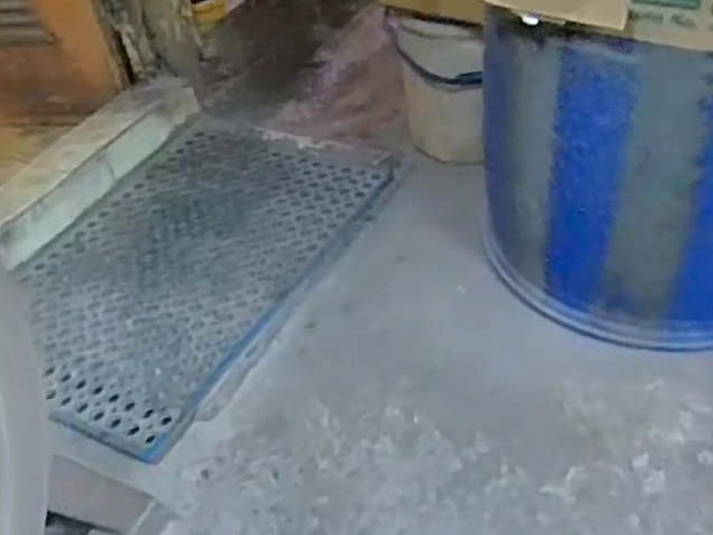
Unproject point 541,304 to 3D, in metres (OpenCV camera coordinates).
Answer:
(0.262, 0.053, 1.092)

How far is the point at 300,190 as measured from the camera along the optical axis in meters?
1.36

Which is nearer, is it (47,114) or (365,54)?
(47,114)

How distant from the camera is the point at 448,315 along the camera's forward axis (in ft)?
3.67

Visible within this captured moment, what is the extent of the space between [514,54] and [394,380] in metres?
0.45

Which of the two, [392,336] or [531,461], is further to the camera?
[392,336]

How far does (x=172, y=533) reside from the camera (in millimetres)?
871

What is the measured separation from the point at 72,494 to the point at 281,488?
264 millimetres

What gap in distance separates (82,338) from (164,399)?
178mm

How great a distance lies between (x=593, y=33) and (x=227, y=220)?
70.9 centimetres

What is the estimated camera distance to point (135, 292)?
121.3cm

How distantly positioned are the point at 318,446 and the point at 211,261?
38.9 cm

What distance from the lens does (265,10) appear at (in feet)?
5.77

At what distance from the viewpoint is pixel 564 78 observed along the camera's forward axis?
2.861 ft

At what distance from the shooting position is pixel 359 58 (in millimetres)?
1769

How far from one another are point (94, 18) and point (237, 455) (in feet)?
2.88

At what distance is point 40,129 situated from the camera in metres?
1.53

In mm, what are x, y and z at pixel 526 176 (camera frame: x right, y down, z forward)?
(224, -120, 1019)

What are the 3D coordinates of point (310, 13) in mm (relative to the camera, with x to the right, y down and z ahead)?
(-105, -577, 1763)

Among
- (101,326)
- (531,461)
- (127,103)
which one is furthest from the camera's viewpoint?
(127,103)

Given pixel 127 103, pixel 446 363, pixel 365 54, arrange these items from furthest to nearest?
1. pixel 365 54
2. pixel 127 103
3. pixel 446 363

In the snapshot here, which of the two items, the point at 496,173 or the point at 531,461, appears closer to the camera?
the point at 531,461

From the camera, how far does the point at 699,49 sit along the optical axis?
0.77 metres
